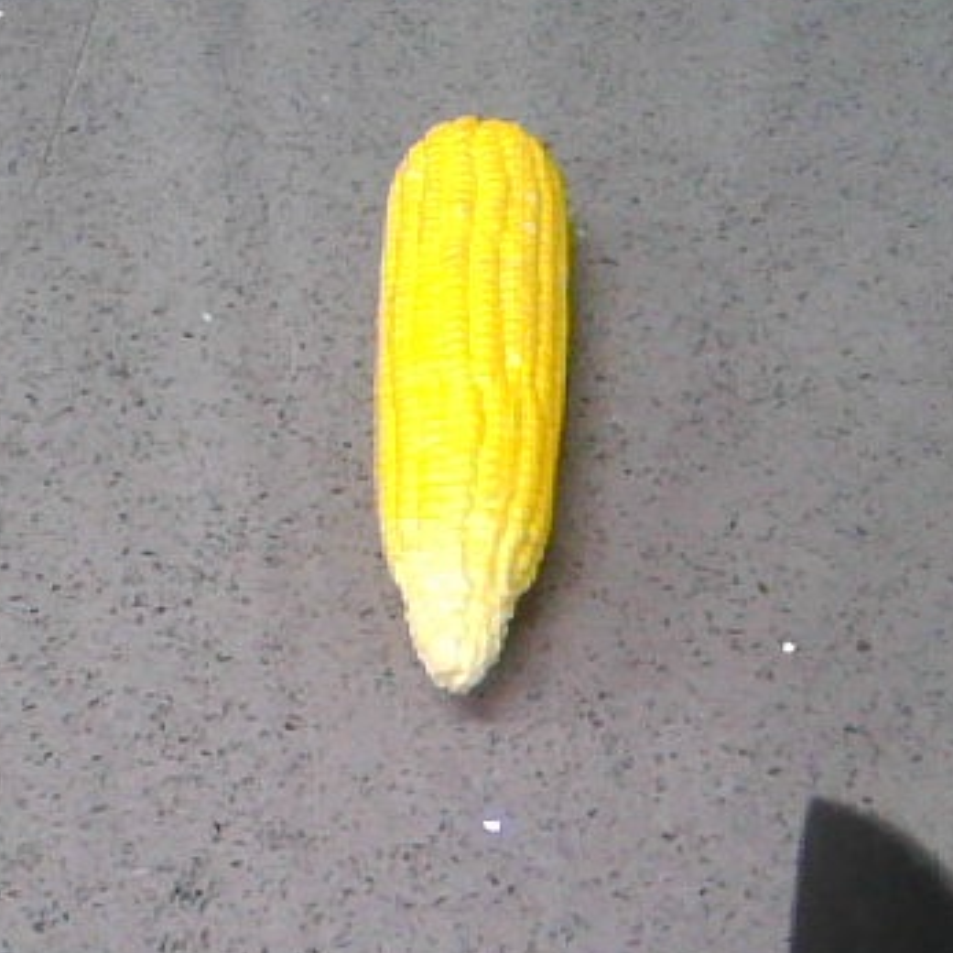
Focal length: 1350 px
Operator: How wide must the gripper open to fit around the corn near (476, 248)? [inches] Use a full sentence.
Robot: From the image, the width of the corn near (476, 248) is estimated at 1.8 inches.
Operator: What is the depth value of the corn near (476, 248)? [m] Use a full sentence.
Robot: Along the camera's viewing axis, the corn near (476, 248) is 0.348 meters out.
